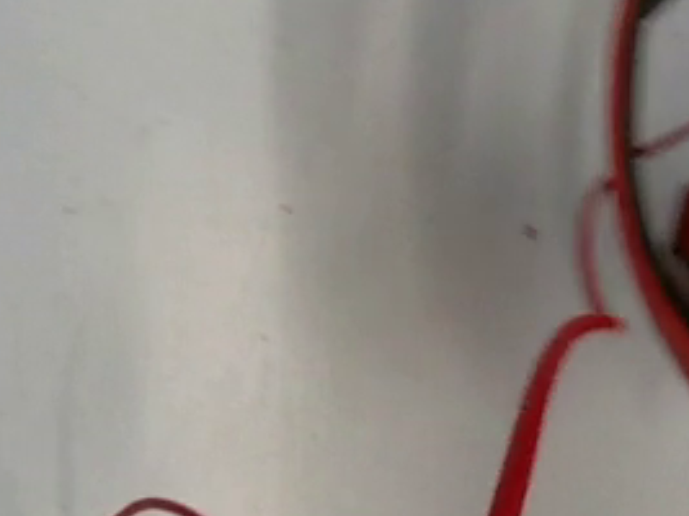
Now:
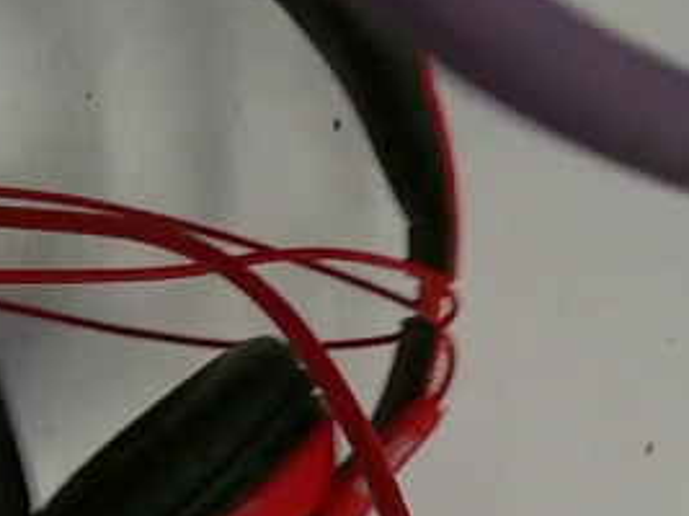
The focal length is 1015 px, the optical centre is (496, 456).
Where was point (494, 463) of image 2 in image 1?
out of view
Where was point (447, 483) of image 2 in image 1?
out of view
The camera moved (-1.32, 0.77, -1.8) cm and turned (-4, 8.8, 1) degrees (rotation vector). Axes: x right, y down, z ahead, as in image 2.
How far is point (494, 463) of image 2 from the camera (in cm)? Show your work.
Match in image 1: out of view, so can't triangulate
Estimated depth ≈ 46.4 cm
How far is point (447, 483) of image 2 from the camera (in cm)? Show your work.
Match in image 1: out of view, so can't triangulate
Estimated depth ≈ 45.2 cm
